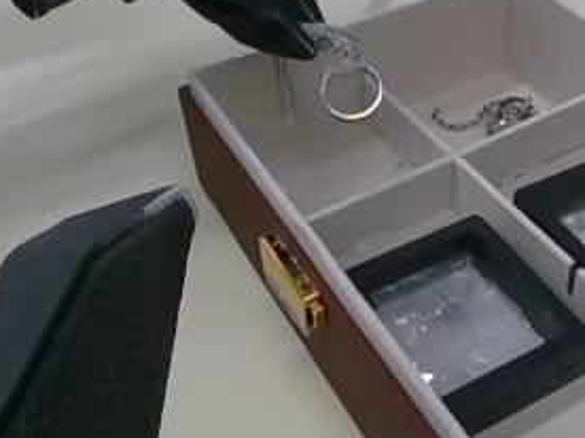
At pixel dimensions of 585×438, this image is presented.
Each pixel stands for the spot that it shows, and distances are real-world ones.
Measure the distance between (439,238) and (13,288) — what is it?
0.24m

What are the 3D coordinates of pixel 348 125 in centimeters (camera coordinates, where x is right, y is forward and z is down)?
(2.6, 37.3, -4.2)

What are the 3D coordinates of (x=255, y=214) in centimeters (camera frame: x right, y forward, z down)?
(-1.3, 30.5, -0.2)

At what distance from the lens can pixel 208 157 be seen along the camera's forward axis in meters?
0.34

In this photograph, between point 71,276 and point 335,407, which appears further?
point 335,407

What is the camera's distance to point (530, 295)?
0.28 meters

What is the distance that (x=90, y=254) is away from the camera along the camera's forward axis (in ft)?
0.26

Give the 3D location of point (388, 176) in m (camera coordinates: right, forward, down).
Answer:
(0.042, 0.357, -0.018)

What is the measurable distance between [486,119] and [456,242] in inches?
3.65

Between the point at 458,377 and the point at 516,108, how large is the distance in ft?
0.50

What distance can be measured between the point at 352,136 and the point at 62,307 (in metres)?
0.31

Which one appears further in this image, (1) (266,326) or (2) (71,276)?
(1) (266,326)

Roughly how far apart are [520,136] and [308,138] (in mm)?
93

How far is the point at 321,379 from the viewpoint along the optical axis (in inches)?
11.52

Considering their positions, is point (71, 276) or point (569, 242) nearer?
point (71, 276)

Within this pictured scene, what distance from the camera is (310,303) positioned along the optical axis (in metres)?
0.26

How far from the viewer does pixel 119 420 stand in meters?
0.08

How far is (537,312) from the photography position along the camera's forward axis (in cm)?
27.9

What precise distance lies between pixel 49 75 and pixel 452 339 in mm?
277

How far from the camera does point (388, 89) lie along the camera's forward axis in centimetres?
37.4

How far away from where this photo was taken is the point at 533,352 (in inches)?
10.37
